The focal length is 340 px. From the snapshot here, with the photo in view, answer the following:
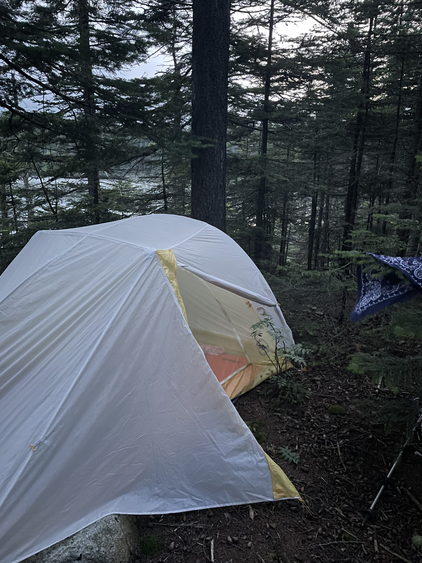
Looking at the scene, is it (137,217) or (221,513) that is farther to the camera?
(137,217)

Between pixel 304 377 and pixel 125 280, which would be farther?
pixel 304 377

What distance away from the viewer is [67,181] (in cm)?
899

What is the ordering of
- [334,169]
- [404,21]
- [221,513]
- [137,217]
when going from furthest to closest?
1. [334,169]
2. [404,21]
3. [137,217]
4. [221,513]

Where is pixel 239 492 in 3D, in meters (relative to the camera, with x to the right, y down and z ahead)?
(0.20, 1.51, 2.45)

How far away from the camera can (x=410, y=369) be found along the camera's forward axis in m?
2.18

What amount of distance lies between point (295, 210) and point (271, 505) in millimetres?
10726

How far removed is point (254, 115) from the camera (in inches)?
350

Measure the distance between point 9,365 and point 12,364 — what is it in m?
0.03

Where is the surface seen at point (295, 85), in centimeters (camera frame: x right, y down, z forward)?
(214, -497, 867)

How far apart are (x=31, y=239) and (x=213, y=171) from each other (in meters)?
3.12

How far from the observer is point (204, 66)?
5.58m

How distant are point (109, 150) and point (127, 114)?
2.15ft

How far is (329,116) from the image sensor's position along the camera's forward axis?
852 centimetres

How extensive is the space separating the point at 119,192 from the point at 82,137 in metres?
3.87

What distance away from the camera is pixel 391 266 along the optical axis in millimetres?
2188

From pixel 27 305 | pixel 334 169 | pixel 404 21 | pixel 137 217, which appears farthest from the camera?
pixel 334 169

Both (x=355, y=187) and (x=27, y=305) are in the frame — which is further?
(x=355, y=187)

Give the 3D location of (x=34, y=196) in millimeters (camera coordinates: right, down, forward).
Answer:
(-4099, -1972, 7957)

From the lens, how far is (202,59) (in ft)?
18.2

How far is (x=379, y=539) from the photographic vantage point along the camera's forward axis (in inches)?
87.9

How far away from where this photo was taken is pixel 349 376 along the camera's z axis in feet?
14.0

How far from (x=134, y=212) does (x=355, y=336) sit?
20.0 ft
